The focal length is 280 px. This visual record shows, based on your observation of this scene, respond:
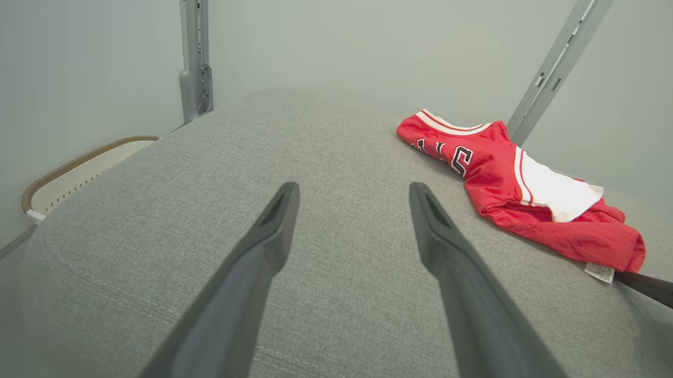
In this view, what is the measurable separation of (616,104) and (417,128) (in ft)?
2.235

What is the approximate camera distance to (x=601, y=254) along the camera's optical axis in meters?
0.268

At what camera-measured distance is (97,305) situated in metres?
0.209

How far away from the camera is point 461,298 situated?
0.065 metres

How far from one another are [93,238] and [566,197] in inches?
20.51

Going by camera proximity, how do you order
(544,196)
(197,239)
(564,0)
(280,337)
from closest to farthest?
(280,337)
(197,239)
(544,196)
(564,0)

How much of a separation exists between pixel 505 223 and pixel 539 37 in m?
0.633

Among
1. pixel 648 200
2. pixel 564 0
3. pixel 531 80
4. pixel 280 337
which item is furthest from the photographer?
pixel 648 200

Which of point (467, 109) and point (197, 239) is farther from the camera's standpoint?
point (467, 109)

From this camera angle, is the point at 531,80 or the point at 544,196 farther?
the point at 531,80

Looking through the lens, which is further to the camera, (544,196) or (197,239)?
(544,196)

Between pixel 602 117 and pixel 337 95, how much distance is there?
2.489 ft

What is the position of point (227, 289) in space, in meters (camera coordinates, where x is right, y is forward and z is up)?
(-0.026, 0.066, -0.024)

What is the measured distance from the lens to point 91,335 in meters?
0.211

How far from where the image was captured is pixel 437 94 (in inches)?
30.77

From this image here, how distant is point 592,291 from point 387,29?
72.0 cm

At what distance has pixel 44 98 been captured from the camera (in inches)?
17.53

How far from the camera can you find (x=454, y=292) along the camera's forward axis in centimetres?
6.8

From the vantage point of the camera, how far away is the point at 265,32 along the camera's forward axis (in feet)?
2.648

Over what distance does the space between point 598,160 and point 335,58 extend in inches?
33.07

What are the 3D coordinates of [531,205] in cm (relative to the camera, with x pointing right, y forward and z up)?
(23.4, 32.0, -2.0)

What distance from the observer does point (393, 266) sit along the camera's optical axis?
0.249 metres

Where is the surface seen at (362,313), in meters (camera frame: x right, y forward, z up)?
(0.020, 0.219, -0.098)
